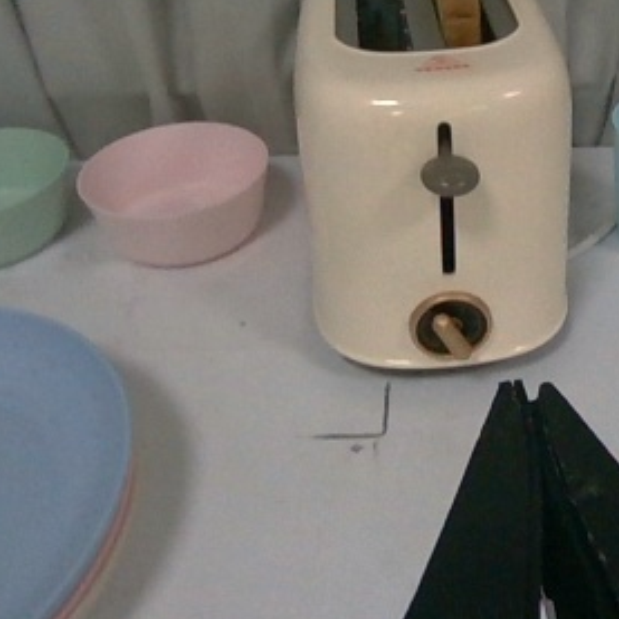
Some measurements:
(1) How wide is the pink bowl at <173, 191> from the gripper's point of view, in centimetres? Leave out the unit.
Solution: 11
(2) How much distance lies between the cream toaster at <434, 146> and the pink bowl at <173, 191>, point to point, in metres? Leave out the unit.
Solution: 0.29
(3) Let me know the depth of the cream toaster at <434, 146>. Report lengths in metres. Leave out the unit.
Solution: 0.39
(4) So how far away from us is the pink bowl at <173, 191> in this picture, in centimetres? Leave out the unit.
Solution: 62
